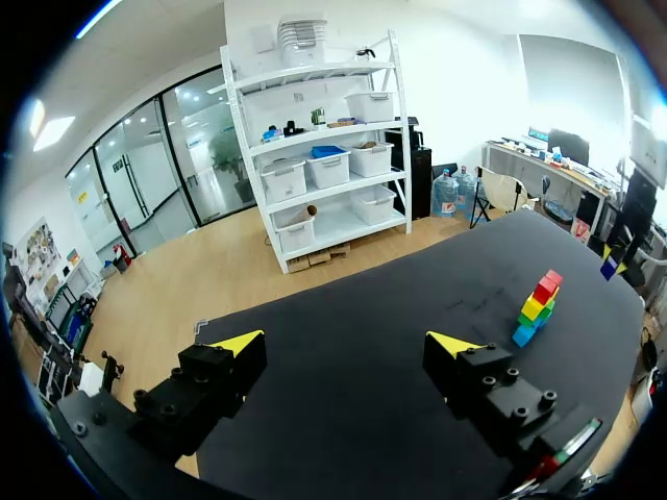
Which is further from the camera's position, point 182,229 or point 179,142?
point 182,229

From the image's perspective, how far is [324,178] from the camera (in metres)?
1.41

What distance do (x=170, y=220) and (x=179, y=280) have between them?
1.50 meters

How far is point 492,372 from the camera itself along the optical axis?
60mm

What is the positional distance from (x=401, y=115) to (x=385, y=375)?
160.0 centimetres

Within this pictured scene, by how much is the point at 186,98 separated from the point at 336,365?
3.21 metres

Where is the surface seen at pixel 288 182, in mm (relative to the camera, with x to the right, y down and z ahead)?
(-361, -470, 1349)

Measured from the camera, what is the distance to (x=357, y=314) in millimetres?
405

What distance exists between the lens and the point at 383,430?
0.739ft

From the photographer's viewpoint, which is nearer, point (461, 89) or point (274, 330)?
point (274, 330)

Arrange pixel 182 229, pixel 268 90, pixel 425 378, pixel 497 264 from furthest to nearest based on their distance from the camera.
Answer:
pixel 182 229
pixel 268 90
pixel 497 264
pixel 425 378

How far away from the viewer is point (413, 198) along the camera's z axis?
1893 mm

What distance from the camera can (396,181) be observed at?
68.78 inches

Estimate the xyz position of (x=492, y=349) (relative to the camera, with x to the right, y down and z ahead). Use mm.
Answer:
(62, 39, 69)

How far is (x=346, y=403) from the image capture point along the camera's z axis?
10.54 inches

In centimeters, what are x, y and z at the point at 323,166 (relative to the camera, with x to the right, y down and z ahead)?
(-13.1, -58.4, 136.1)

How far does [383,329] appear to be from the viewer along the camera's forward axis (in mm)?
369

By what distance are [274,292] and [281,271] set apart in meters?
0.23

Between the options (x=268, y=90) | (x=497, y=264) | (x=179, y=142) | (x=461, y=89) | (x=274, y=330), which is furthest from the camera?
(x=179, y=142)

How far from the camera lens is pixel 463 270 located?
45.4 centimetres

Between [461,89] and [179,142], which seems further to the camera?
[179,142]

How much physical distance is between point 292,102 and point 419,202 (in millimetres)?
1441

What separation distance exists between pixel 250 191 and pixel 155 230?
171.7 cm
